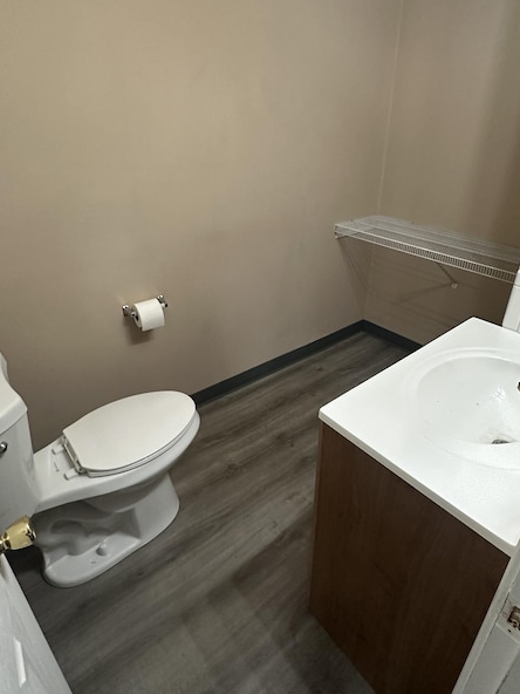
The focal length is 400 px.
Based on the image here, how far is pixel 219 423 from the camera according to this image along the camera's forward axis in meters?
2.08

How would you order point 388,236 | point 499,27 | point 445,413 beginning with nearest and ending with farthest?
point 445,413
point 499,27
point 388,236

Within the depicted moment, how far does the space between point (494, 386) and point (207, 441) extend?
130 cm

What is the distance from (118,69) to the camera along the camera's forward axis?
1.32 meters

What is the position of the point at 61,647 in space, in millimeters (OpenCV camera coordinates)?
(-582, 879, 1283)

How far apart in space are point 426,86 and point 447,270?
0.95 m

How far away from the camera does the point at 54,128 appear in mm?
1281

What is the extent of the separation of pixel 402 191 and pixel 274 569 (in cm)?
200

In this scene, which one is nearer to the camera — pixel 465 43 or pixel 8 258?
pixel 8 258

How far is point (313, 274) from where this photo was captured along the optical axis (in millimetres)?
2317

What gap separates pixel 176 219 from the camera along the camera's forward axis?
5.47 ft

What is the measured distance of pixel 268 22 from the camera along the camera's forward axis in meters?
1.55

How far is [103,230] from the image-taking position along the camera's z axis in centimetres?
150

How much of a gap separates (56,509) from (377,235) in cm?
194

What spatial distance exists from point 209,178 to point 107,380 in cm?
97

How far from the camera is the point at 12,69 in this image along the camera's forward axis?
45.5 inches

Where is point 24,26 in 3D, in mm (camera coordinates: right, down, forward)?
(-679, -930, 1126)

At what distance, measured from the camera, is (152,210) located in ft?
5.21

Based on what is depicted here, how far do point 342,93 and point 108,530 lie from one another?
2.18 m

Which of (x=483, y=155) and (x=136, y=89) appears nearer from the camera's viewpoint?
(x=136, y=89)

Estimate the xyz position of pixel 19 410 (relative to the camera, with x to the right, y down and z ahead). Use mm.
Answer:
(-606, 155, 1059)

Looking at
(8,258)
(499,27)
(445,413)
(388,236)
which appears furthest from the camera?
(388,236)

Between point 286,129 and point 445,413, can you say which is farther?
point 286,129
